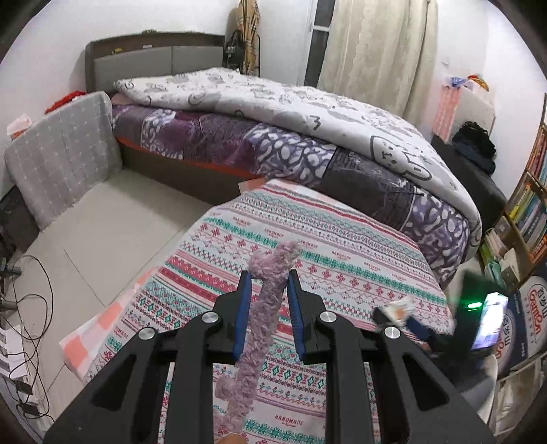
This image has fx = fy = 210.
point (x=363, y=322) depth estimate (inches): 11.8
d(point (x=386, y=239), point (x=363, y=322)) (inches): 9.0
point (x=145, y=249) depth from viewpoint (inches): 26.3
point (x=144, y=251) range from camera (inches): 26.1
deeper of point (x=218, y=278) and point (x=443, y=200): point (x=443, y=200)
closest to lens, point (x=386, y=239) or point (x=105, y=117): point (x=386, y=239)
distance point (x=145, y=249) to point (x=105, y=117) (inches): 30.2
